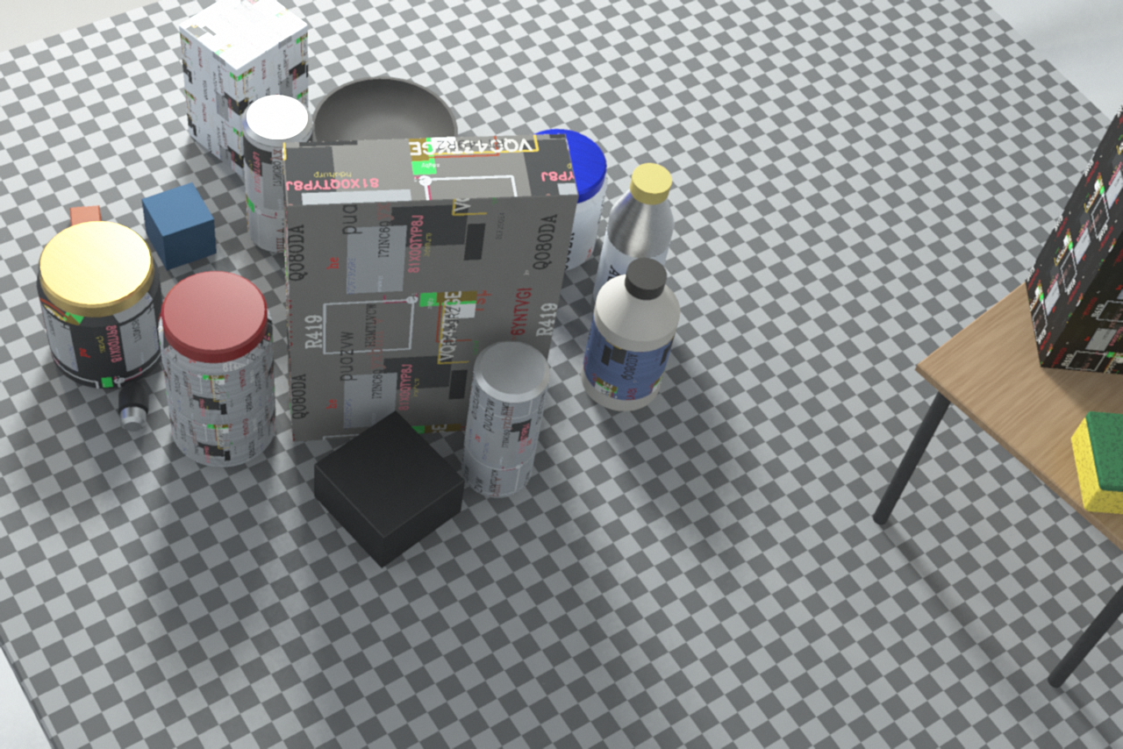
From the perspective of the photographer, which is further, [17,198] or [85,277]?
[17,198]

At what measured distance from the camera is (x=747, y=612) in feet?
4.007

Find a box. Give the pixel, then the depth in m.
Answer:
[416,271], 1.115 m

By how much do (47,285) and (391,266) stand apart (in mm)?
267

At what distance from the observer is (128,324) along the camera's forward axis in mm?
1211

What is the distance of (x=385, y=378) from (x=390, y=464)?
0.205 feet

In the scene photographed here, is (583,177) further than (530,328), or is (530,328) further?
(583,177)

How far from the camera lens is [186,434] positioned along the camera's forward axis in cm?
121.0

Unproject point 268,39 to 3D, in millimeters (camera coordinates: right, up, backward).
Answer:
(-233, 266, -1327)

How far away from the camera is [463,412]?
1263 mm

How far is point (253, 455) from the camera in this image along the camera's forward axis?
1.238 metres

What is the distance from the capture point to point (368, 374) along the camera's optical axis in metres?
1.204

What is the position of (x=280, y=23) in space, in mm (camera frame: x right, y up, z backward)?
(-225, 282, -1340)

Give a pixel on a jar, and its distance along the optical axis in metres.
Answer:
[218, 368], 1.137 metres

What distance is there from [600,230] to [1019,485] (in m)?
0.403

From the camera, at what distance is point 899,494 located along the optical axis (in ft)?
4.079

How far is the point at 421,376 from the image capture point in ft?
3.989

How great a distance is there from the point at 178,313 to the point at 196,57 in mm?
292

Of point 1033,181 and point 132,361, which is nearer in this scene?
point 132,361
